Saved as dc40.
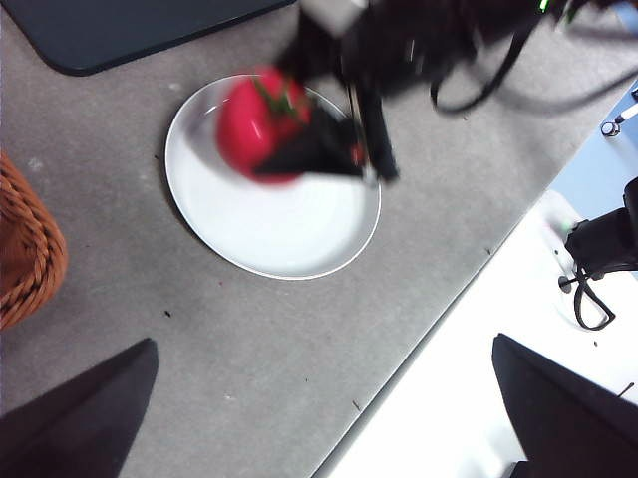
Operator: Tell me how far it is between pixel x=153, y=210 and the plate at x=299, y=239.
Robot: Straight line: 0.116 metres.
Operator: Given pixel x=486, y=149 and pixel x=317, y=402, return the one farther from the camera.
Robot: Looks like pixel x=486, y=149.
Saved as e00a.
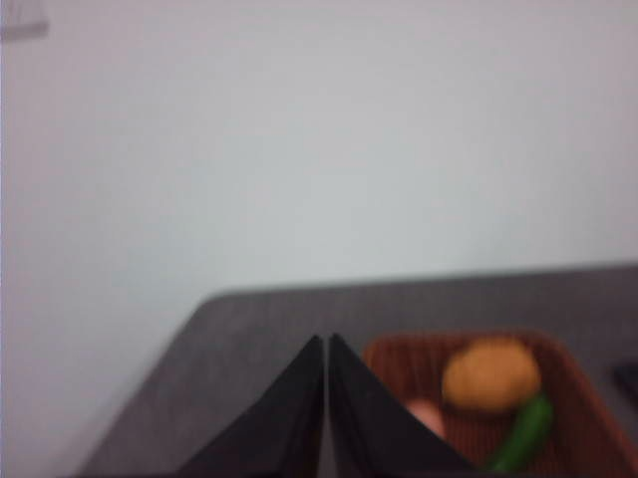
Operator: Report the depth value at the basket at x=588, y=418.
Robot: The basket at x=588, y=418 sits about 0.360 metres away.
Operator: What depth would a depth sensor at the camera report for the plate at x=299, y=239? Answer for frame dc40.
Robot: I'd estimate 0.379 metres.
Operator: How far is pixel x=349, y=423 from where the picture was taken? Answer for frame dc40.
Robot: The camera is 0.349 metres from pixel x=349, y=423.
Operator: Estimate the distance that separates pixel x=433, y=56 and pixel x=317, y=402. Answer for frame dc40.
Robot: roughly 0.255 metres
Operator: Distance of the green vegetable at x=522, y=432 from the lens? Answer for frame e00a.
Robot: That's 0.373 metres.
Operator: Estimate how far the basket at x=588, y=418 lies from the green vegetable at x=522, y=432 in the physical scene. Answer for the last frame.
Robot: Estimated: 0.051 metres.
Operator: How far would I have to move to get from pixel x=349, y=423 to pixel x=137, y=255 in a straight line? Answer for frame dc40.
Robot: The distance is about 0.202 metres.
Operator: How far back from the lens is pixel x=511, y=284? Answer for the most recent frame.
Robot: Depth: 0.731 metres.
